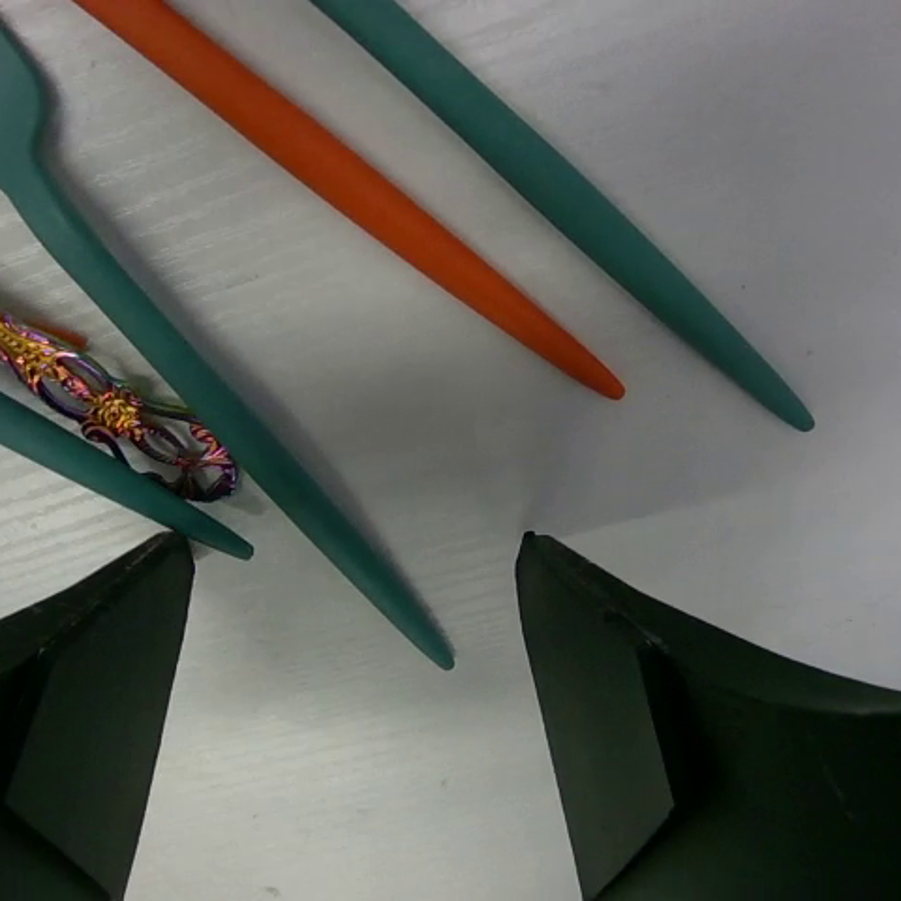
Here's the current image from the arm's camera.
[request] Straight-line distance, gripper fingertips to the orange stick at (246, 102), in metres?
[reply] Approximately 0.084 m
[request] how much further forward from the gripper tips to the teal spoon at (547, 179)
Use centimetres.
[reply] Approximately 2.7 cm
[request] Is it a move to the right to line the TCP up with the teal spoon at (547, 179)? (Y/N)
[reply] Y
